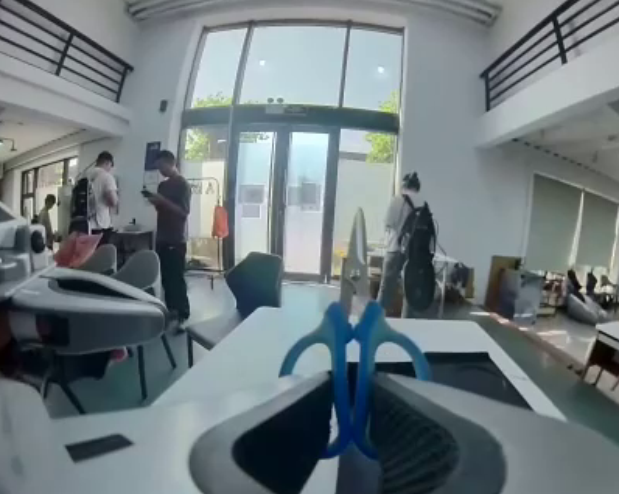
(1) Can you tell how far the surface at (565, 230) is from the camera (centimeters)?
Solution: It's 281.5 centimeters away.
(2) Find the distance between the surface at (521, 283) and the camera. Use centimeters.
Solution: Maybe 254.5 centimeters.
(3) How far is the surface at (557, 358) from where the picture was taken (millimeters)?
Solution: The surface at (557, 358) sits about 1493 millimeters away.
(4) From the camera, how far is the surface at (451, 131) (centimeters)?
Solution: Its depth is about 292.3 centimeters.
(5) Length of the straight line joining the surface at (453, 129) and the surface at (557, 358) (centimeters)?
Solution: I get 337.8 centimeters.
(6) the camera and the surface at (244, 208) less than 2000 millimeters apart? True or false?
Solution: False.
